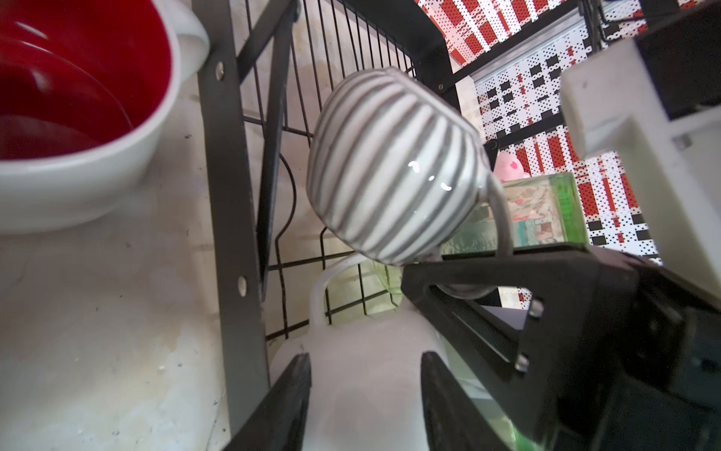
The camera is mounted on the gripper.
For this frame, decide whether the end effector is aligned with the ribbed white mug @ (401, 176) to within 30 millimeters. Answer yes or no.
no
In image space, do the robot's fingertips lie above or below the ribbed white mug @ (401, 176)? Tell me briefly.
In the 2D image, the robot's fingertips are below the ribbed white mug @ (401, 176).
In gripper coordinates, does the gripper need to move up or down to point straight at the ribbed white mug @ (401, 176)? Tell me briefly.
The gripper should go up.
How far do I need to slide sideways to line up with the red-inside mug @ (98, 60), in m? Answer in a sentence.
Measured sideways from the fingers, the position of the red-inside mug @ (98, 60) is 0.117 meters left.
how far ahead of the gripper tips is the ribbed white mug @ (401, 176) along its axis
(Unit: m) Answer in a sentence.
Counting only the direction the gripper points, the ribbed white mug @ (401, 176) is ahead of the jaw tips by 0.041 meters.
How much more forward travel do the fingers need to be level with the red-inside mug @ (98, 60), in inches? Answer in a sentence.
Only counting the approach direction, the red-inside mug @ (98, 60) is forward of the fingertip plane by 2.7 inches.
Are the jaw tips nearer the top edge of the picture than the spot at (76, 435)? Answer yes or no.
Yes.
